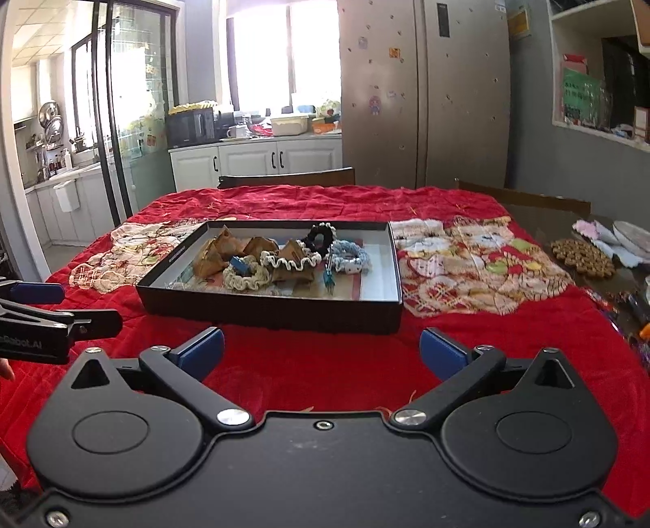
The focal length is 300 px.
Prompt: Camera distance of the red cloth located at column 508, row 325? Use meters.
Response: about 0.30 meters

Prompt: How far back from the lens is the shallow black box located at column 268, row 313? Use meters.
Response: about 0.31 meters

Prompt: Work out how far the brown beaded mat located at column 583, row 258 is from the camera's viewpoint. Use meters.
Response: about 0.42 meters

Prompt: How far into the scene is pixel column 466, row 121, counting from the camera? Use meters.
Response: about 1.32 meters

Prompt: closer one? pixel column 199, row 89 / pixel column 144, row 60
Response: pixel column 144, row 60

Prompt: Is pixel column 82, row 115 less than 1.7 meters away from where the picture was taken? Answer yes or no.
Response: no

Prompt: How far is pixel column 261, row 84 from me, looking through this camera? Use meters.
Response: about 2.17 meters

